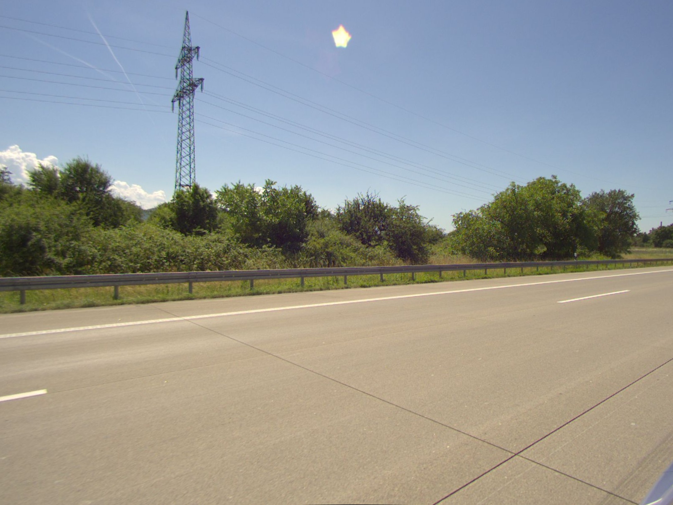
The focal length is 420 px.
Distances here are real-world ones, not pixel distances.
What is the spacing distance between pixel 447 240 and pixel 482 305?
40.3 metres

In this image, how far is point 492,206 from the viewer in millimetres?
39169

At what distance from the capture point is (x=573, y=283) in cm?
1721

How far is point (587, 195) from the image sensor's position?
179ft

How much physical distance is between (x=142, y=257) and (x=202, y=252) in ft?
9.30

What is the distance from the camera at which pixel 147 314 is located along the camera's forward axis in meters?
9.31

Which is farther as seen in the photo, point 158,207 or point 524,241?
point 524,241

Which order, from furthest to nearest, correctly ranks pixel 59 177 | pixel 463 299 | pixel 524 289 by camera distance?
pixel 59 177 > pixel 524 289 > pixel 463 299

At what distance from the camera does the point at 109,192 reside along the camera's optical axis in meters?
31.0

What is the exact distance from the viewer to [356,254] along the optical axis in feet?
90.1

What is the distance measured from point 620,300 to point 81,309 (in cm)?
1426

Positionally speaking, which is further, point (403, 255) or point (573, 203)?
point (573, 203)

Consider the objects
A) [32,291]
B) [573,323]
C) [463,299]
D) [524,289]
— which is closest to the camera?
[573,323]

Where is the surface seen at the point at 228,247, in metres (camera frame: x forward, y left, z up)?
(23.19, 5.91, 0.27)

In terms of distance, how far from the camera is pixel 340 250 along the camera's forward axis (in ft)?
84.1

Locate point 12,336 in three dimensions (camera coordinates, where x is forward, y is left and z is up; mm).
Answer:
(7102, 5286, -1326)

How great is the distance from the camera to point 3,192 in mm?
41506

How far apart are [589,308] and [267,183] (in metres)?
20.7

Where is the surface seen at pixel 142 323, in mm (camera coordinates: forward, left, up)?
(8268, 3733, -1325)

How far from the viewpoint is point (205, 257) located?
21011 millimetres

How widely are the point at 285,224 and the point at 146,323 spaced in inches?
726

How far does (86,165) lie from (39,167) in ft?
9.52

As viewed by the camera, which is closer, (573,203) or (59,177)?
(59,177)
